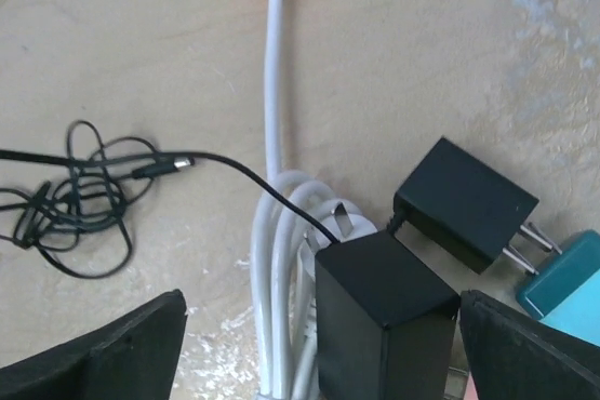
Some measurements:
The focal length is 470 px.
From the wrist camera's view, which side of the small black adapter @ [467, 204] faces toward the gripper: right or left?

left

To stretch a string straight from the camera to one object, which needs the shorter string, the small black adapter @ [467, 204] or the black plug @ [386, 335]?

the black plug

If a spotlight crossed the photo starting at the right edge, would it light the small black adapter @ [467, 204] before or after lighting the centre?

before

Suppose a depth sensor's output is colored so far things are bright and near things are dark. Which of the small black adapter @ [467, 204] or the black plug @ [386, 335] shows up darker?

the black plug

